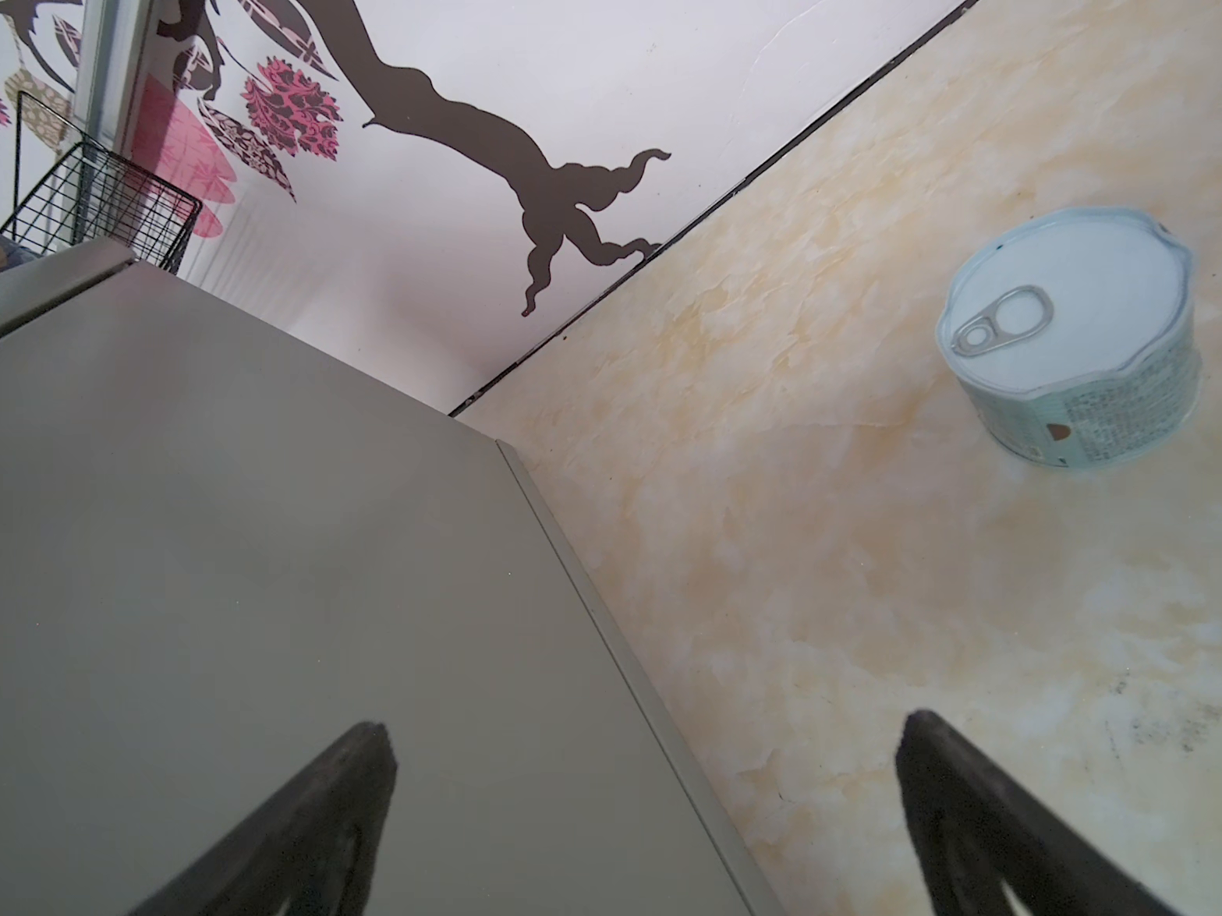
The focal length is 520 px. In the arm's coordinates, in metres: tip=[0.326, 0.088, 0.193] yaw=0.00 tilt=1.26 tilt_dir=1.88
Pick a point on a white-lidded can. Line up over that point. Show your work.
White-lidded can: pixel (1067, 323)
Where the gripper would land: (965, 813)
Gap right in the picture ≈ 0.101 m
Gap up in the picture ≈ 0.124 m
Picture right, in the arm's axes = (cos(yaw), sin(yaw)) = (cos(0.00), sin(0.00)) = (1.000, 0.000)
Picture up, in the arm's axes = (-sin(yaw), cos(yaw)) = (0.000, 1.000)
Move = gap right × picture right + gap up × picture up = 0.101 × (1.000, 0.000) + 0.124 × (0.000, 1.000) = (0.101, 0.124) m
Target = tip + move = (0.326, 0.088) + (0.101, 0.124) = (0.427, 0.212) m
Distance to move = √(0.101² + 0.124²) = 0.160 m
Lined up before the move (within 0.02 m)? 0.160 ≥ 0.02, so no
